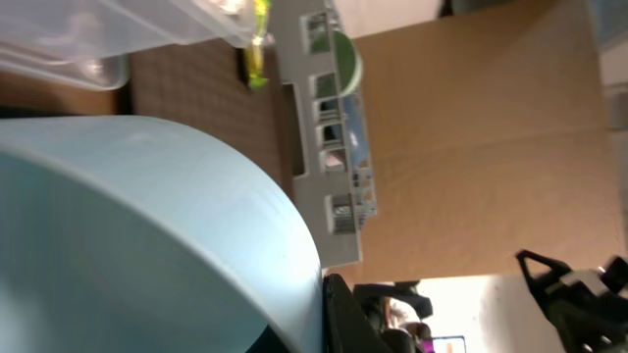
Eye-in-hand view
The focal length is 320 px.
Depth to the bowl at [148, 215], please.

5.3 centimetres

Compute the depth of the point at [557, 50] in camera coordinates.

92.2 centimetres

Give me the depth of the point at [58, 71].

16.3 centimetres

I want to know how far the point at [160, 318] is from the bowl at [148, 215].

9.2 centimetres

Need depth of the point at [488, 66] from the camera.

96.4 centimetres

